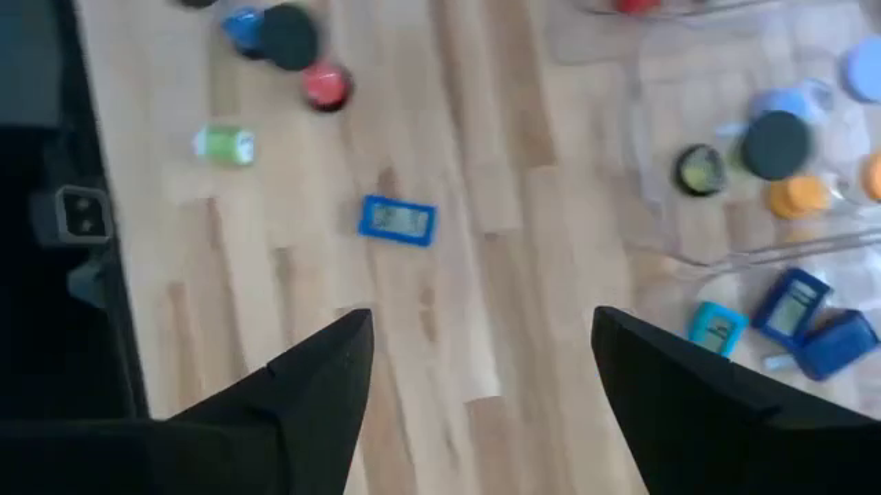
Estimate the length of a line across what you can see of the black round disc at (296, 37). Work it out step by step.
Physical span ≈ 4.0 cm
Endpoints: (259, 37), (318, 37)
Apparent span = 318 - 259 = 59 px
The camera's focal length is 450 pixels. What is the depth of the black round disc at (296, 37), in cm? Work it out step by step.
Depth = focal length × physical span / apparent span = 450 × 4.0 / 59 = 30.5 cm
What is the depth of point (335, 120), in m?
0.396
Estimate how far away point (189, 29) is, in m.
0.396
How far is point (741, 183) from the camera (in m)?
0.394
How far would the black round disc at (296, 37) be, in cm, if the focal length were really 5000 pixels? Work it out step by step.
Depth = focal length × physical span / apparent span = 5000 × 4.0 / 59 = 339.0 cm
